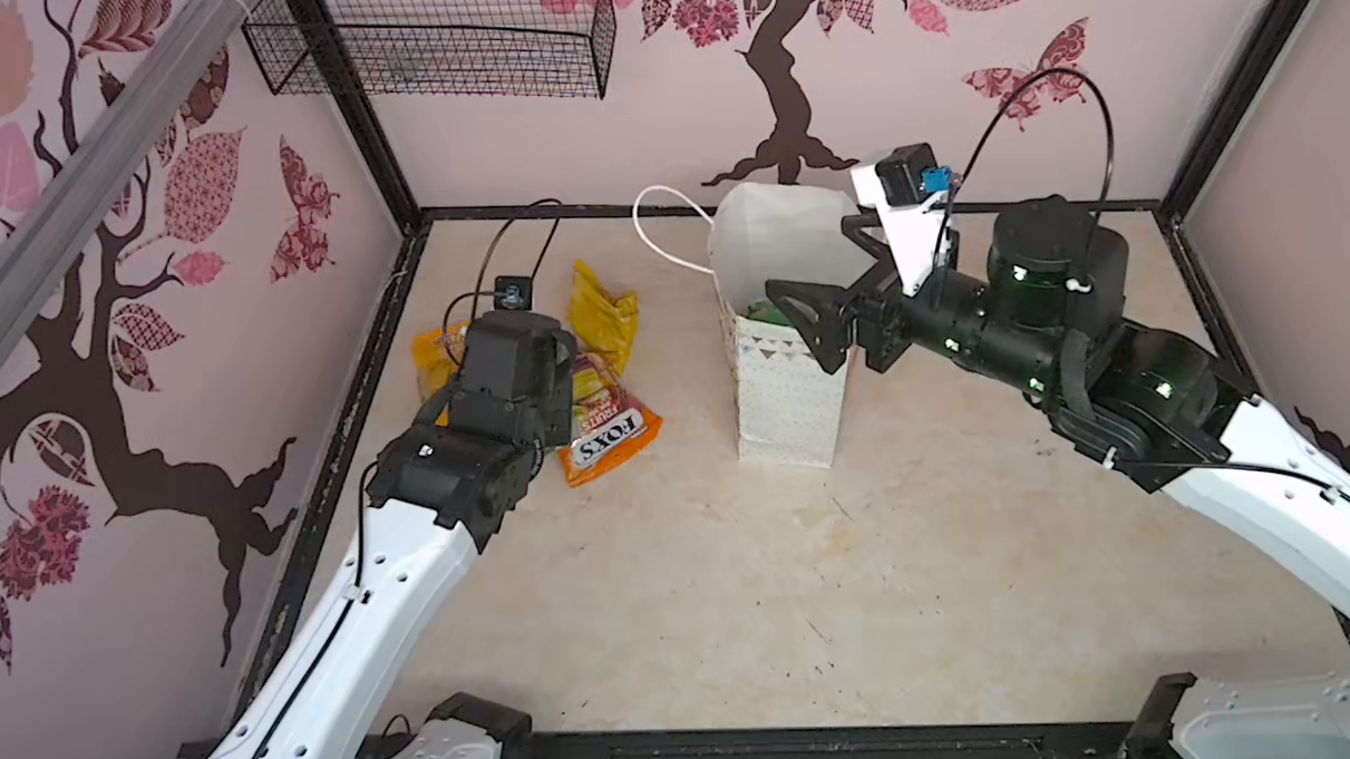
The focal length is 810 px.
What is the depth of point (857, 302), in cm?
53.1
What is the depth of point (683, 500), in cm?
94.7
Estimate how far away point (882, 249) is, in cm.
63.2
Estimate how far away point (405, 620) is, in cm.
47.0
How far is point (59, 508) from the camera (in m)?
0.660
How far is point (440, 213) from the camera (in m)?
1.264
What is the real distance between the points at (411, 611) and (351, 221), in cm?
75.0
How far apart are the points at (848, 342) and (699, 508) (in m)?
0.481
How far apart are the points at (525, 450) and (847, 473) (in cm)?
49.3
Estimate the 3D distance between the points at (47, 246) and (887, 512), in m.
0.810
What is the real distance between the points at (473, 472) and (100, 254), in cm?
45.2
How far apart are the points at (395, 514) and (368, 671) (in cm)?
8.9
